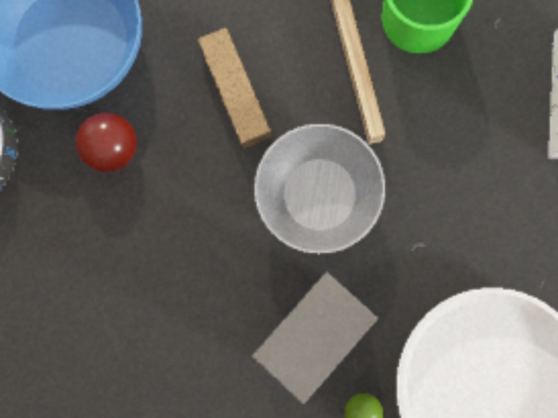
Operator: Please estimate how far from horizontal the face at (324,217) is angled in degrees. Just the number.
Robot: 1
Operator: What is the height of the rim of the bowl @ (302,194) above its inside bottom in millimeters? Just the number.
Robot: 34
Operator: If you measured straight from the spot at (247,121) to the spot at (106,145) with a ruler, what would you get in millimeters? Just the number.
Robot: 94
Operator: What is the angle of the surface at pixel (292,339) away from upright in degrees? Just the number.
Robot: 90
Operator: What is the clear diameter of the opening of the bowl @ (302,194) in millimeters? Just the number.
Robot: 81
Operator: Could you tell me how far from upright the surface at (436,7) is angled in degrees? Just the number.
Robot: 90
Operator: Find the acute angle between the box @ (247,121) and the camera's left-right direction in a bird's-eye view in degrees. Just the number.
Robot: 67
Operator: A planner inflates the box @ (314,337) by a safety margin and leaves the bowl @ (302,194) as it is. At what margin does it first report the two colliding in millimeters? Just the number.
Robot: 14
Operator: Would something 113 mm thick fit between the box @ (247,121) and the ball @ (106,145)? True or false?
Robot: False.
